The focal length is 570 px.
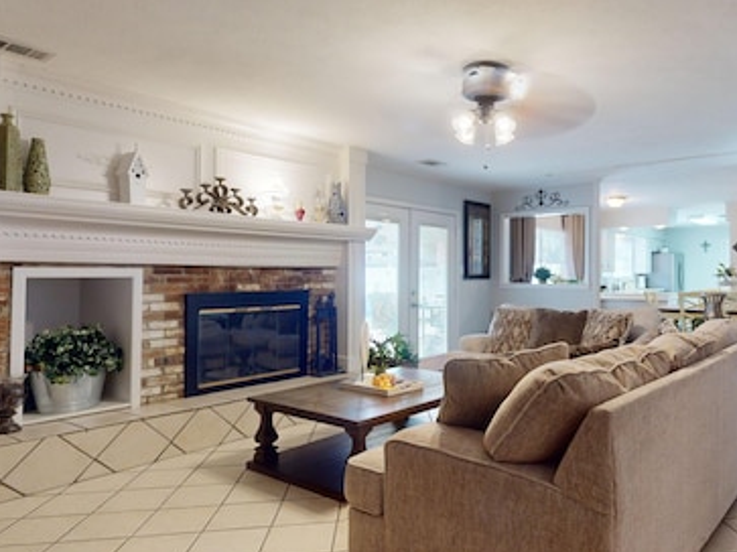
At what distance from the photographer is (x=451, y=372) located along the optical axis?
2.07 metres

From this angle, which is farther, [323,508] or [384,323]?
[384,323]

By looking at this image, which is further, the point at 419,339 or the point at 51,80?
the point at 419,339

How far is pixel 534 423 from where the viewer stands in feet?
5.49

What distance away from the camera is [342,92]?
364 centimetres

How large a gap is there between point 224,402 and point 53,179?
5.66ft

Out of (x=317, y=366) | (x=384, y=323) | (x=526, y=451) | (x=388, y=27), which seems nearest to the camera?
(x=526, y=451)

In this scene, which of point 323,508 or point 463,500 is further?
point 323,508

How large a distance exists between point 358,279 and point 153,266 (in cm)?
171

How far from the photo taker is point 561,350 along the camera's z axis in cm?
221

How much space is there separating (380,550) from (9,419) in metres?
2.47

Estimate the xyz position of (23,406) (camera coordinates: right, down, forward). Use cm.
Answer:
(-196, 76, 383)

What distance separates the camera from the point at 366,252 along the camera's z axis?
19.2 ft

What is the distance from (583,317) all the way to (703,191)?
12.0 ft

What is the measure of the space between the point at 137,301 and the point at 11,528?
4.98 ft

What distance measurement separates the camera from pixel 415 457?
196cm

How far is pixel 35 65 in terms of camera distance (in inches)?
141

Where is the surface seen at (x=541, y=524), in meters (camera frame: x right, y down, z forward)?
(0.51, 0.72, 1.60)

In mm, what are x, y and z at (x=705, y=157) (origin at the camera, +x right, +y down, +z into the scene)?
(3121, -1106, 4779)

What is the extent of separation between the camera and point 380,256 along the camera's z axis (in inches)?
238

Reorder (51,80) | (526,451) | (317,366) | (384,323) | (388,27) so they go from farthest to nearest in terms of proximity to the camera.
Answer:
1. (384,323)
2. (317,366)
3. (51,80)
4. (388,27)
5. (526,451)

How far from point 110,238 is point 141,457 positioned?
1363mm

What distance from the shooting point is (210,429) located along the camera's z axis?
4.07 metres
